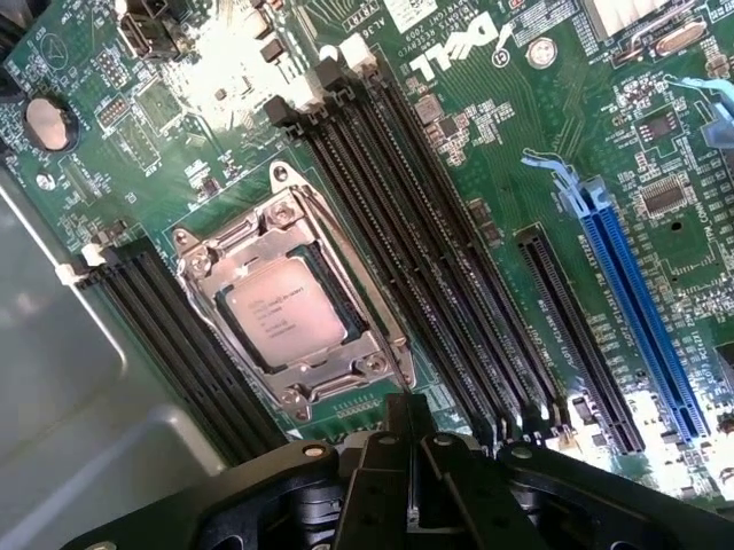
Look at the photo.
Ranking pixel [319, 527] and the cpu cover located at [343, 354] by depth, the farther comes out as the cpu cover located at [343, 354].
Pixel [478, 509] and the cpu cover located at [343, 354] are 105 mm apart.
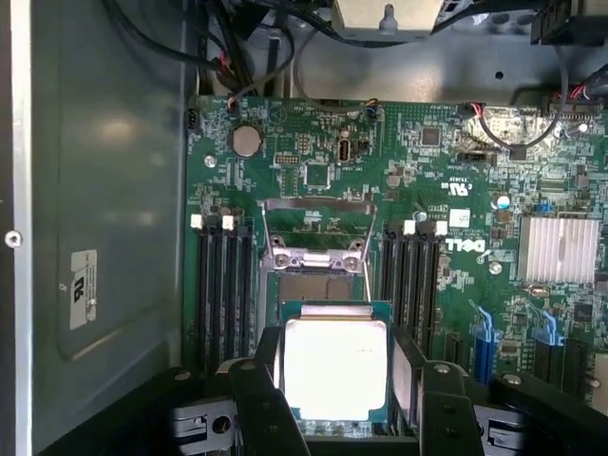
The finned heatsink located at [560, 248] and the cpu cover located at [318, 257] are 154 mm apart.
